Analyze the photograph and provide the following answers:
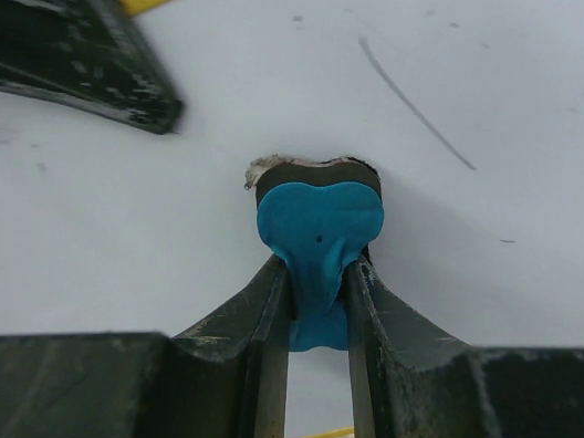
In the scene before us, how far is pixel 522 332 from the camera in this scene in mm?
169

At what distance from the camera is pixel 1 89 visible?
0.387 ft

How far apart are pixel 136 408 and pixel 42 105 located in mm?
119

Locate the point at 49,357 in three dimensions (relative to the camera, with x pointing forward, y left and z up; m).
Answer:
(0.034, 0.018, -0.010)

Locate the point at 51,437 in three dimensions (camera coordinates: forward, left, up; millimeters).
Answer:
(30, 16, -15)

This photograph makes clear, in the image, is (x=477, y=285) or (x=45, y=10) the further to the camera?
(x=477, y=285)

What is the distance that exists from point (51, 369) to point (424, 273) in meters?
0.135

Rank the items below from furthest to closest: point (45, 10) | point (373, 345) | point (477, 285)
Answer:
point (477, 285) → point (45, 10) → point (373, 345)

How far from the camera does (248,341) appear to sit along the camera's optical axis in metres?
0.080

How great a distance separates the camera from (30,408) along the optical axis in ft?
0.104

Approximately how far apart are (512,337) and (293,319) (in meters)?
0.096

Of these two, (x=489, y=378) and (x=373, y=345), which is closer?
(x=489, y=378)

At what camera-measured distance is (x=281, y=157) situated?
0.128 metres

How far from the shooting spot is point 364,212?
0.123 m

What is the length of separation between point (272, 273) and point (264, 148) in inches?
1.43

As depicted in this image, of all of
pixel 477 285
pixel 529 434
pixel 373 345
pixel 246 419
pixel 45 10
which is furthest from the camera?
pixel 477 285

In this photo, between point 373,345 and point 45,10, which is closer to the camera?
point 373,345

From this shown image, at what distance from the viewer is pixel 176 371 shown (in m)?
0.036

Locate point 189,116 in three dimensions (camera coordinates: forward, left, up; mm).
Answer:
(124, 29, 29)

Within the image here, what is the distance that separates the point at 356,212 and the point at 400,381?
65mm

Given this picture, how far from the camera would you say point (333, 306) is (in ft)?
0.444

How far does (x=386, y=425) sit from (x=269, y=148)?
0.266ft

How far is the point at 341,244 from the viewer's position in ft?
0.409
